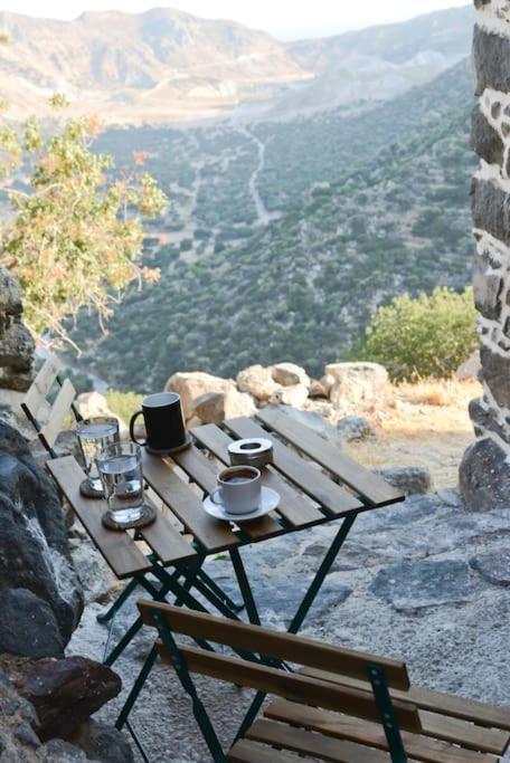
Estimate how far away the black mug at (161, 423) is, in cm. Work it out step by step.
Endpoints: (161, 392), (161, 454)
Real size ≈ 16.7 cm
Size in pixels = 454 − 392 = 62 px
Focal length ≈ 930 px
Depth = focal length × real size / size in pixels = 930 × 16.7 / 62 = 250.5 cm
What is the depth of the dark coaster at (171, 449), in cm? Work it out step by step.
Endpoints: (145, 449), (191, 442)
Real size ≈ 12.7 cm
Size in pixels = √((191 − 145)² + (449 − 442)²) = 47 px
Depth = focal length × real size / size in pixels = 930 × 12.7 / 47 = 251.3 cm
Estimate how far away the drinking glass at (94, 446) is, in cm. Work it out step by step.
Endpoints: (94, 418), (100, 498)
Real size ≈ 20.8 cm
Size in pixels = √((100 − 94)² + (498 − 418)²) = 80 px
Depth = focal length × real size / size in pixels = 930 × 20.8 / 80 = 241.8 cm
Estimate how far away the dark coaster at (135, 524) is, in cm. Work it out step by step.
Endpoints: (102, 524), (156, 513)
Real size ≈ 12.9 cm
Size in pixels = √((156 − 102)² + (524 − 513)²) = 55 px
Depth = focal length × real size / size in pixels = 930 × 12.9 / 55 = 218.1 cm
